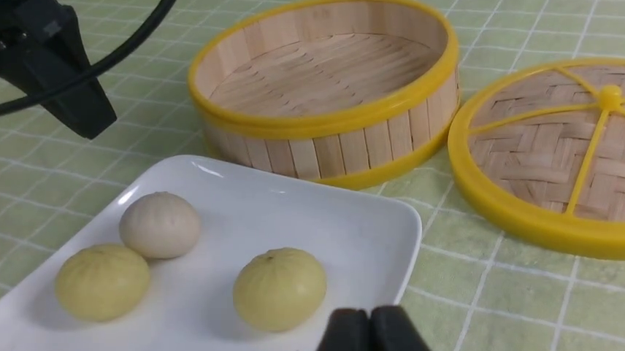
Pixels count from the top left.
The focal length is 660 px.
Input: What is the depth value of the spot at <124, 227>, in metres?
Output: 0.434 m
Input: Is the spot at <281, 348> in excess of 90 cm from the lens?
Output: no
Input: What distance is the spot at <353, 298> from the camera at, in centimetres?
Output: 40.3 cm
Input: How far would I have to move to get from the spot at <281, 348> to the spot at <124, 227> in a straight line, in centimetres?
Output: 13.4 cm
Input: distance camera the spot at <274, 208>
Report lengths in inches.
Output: 18.8 in
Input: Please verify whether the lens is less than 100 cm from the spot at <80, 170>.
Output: yes
